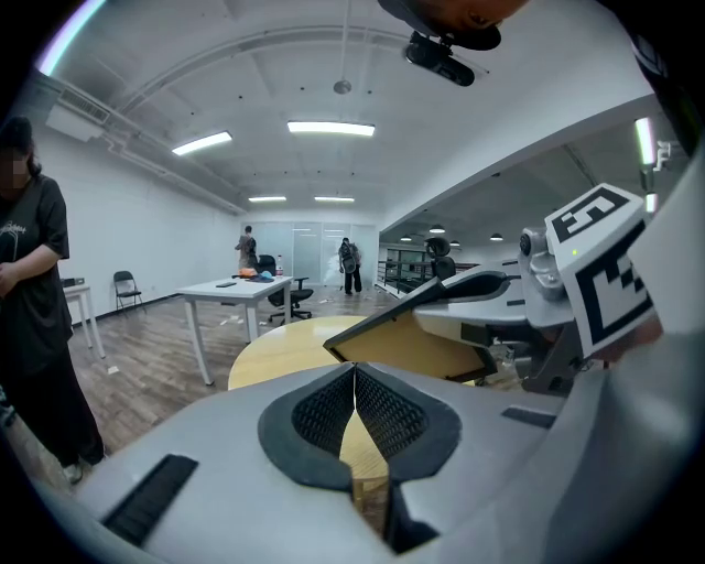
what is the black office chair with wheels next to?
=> it's next to a white table.
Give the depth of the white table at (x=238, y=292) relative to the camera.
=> It's about 0.88 m away.
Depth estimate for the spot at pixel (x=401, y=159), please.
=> That's 3.66 m.
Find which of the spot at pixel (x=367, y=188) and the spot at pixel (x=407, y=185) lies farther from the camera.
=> The spot at pixel (x=367, y=188) is farther.
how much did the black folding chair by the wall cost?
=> can't tell from the photo
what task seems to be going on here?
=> it looks like grippers are being used to handle a flat, dark-edged panel at the round table.
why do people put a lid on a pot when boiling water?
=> it traps the heat so the water boils faster.
